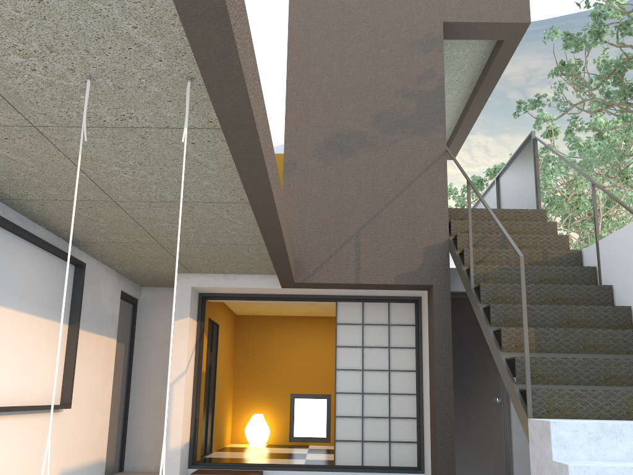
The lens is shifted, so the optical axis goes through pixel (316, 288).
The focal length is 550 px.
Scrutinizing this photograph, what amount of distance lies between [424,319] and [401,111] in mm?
2287

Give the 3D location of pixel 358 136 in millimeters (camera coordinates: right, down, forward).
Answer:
(451, -1644, 5900)

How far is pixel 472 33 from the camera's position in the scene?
6347 millimetres

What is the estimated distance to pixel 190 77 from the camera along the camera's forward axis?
2.25m

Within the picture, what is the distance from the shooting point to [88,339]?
5.25 m

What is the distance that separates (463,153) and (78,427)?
16384mm

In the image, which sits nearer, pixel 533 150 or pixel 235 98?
pixel 235 98

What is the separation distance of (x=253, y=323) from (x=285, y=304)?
1297 millimetres

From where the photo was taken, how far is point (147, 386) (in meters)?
6.53

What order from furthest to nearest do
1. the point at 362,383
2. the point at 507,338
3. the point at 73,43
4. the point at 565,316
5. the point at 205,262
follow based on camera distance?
the point at 362,383
the point at 205,262
the point at 565,316
the point at 507,338
the point at 73,43

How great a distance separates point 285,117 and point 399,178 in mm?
1412

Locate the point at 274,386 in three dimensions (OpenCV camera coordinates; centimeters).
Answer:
(-67, 158, 882)

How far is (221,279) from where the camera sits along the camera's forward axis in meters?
5.93

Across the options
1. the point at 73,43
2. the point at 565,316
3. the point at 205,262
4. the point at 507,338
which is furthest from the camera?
the point at 205,262

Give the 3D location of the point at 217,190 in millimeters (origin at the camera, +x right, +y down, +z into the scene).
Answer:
(-632, -633, 3496)

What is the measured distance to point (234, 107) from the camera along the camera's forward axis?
7.24 ft

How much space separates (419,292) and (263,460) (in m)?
2.74

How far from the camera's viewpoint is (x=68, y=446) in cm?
488

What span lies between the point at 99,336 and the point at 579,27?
1910 centimetres

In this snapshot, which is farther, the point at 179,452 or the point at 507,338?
the point at 179,452

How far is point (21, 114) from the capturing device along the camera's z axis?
2.59 meters

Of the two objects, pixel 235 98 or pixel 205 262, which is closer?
pixel 235 98

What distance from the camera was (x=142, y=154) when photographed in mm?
2993
